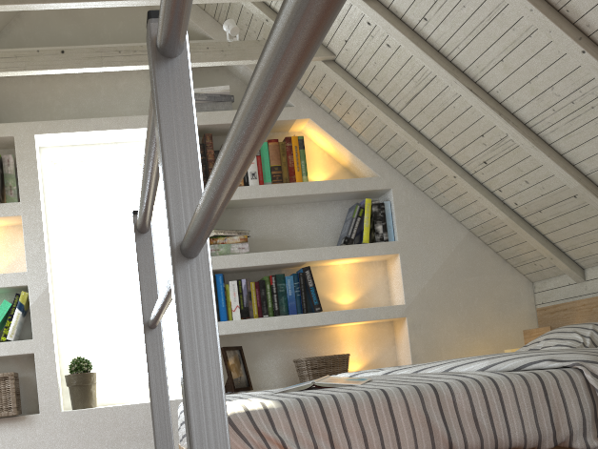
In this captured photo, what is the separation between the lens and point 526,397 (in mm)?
2278

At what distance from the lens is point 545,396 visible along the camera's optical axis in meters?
2.29

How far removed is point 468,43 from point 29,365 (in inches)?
97.1

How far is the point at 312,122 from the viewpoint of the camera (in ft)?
14.2

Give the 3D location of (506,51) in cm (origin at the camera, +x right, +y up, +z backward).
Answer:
(71, 58, -305)

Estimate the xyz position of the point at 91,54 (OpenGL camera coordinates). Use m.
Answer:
(-0.87, 0.71, -3.59)

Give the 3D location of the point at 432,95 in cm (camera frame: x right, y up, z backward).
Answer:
(54, 52, -358)

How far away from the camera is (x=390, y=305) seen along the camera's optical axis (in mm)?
4427

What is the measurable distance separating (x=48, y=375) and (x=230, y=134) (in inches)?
145

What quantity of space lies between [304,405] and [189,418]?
1540mm

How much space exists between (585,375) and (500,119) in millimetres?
1284

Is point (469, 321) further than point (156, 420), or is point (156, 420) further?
point (469, 321)

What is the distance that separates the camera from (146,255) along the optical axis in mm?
1438

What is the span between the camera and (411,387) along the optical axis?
225 centimetres

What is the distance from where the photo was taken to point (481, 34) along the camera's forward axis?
307cm

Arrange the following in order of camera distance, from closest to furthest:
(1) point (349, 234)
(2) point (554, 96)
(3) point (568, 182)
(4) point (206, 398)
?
(4) point (206, 398), (2) point (554, 96), (3) point (568, 182), (1) point (349, 234)

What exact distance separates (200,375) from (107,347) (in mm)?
3716

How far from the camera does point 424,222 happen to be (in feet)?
14.2

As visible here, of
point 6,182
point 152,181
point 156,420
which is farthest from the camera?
point 6,182

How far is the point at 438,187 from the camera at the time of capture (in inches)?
166

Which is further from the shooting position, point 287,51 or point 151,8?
point 151,8

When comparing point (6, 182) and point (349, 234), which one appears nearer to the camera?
point (6, 182)

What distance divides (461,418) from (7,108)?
9.66 ft
